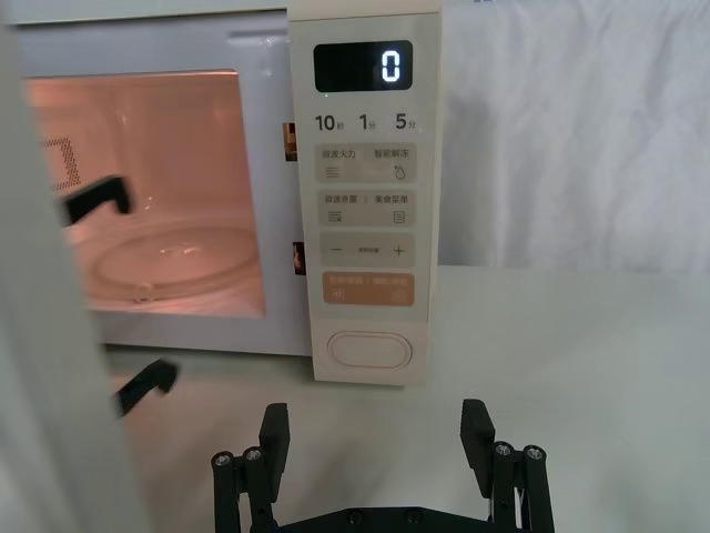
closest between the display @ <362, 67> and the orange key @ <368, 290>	display
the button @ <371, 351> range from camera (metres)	0.298
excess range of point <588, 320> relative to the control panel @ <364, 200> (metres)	0.156
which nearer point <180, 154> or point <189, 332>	point <189, 332>
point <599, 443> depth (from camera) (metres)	0.273
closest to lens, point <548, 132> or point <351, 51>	point <351, 51>
